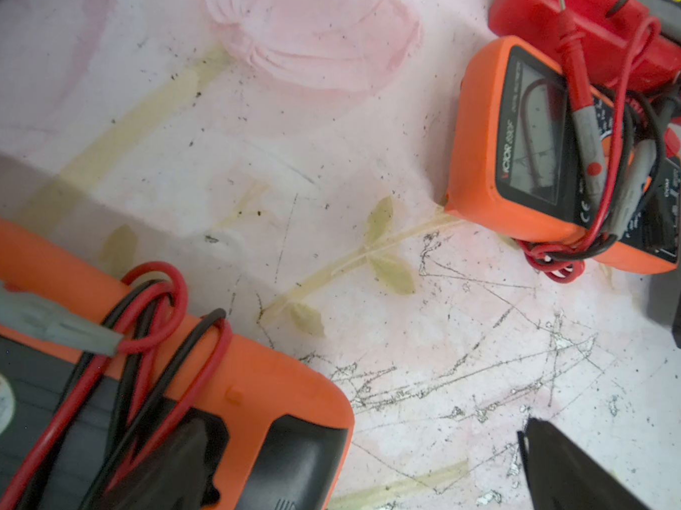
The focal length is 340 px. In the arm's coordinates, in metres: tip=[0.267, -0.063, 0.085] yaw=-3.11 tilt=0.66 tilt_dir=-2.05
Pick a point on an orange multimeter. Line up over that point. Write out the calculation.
Orange multimeter: pixel (514, 190)
Where the gripper would land: (339, 409)
Gap right in the image ~ 0.078 m
Gap up in the image ~ 0.082 m
Image right, in the arm's axes = (cos(yaw), sin(yaw)) = (cos(-3.11), sin(-3.11)) = (-1.000, -0.032)
Image up, in the arm's axes = (-sin(yaw), cos(yaw)) = (0.032, -1.000)
Move = gap right * image right + gap up * image up = 0.078 * (-1.000, -0.032) + 0.082 * (0.032, -1.000) = (-0.075, -0.084) m
New position = tip + move = (0.267, -0.063) + (-0.075, -0.084) = (0.192, -0.147) m
Distance to move = sqrt((-0.075)**2 + (-0.084)**2) = 0.113 m
Lined up before moving (within 0.02 m)? 0.113 >= 0.02, so no
